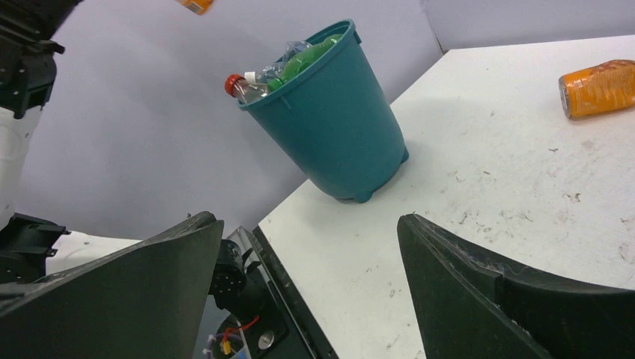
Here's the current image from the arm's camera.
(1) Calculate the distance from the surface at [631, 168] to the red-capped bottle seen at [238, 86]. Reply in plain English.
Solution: The segment joining the surface at [631, 168] and the red-capped bottle seen at [238, 86] has a length of 0.567m.
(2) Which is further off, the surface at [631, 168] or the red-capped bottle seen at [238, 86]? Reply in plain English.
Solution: Between the surface at [631, 168] and the red-capped bottle seen at [238, 86], the one lying at greater depth is the red-capped bottle seen at [238, 86].
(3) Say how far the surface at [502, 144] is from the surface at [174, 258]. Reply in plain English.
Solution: In the real scene, the surface at [502, 144] and the surface at [174, 258] are separated by 0.555m, point to point.
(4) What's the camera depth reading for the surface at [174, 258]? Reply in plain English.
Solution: The estimated depth of the surface at [174, 258] from the camera is 0.101m.
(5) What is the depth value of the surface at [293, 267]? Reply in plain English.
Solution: The camera sees the surface at [293, 267] at a depth of 0.608m.
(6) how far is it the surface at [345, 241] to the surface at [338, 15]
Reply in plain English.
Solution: The surface at [345, 241] and the surface at [338, 15] sit about 0.544m from each other.
